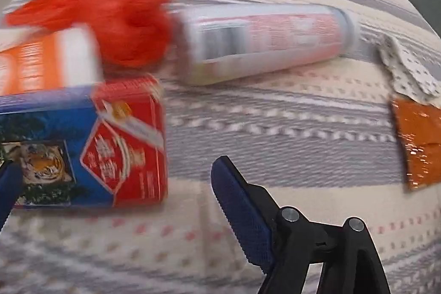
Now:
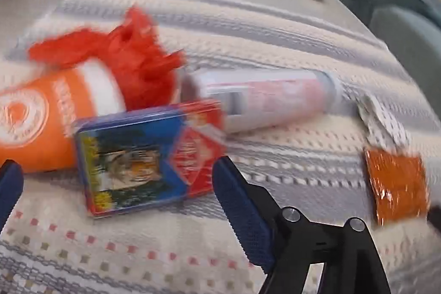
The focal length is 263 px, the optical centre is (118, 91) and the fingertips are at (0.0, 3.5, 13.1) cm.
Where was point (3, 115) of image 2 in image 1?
out of view
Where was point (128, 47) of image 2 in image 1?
out of view
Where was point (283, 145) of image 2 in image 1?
[298, 92]
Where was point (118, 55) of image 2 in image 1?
[97, 1]
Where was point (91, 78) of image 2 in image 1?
[66, 34]
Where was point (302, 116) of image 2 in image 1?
[317, 58]
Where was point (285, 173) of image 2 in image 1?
[302, 125]
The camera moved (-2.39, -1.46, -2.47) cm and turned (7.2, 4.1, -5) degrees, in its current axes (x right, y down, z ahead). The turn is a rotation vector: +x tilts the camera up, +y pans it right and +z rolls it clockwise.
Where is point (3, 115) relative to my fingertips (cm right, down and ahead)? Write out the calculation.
Match in image 1: out of view, so can't triangulate
Estimated depth ≈ 16.2 cm
Right of the camera ≈ -7.6 cm
Down from the camera ≈ 1.6 cm
From the fingertips = (right, down, depth) - fingertips = (-7.6, 1.6, 16.2) - (0.0, 3.5, 13.1) = (-7.6, -1.9, 3.1) cm
Is that point where the fingertips would close? no
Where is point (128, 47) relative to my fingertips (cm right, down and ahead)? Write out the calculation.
Match in image 1: out of view, so can't triangulate
Estimated depth ≈ 19.7 cm
Right of the camera = (x - centre x) · depth / focal length = (128 - 118) · 19.7 / 263 = 0.7 cm
Down from the camera = (y - centre y) · depth / focal length = (47 - 91) · 19.7 / 263 = -3.3 cm
From the fingertips = (right, down, depth) - fingertips = (0.7, -3.3, 19.7) - (0.0, 3.5, 13.1) = (0.7, -6.8, 6.6) cm
Is that point where the fingertips would close? no
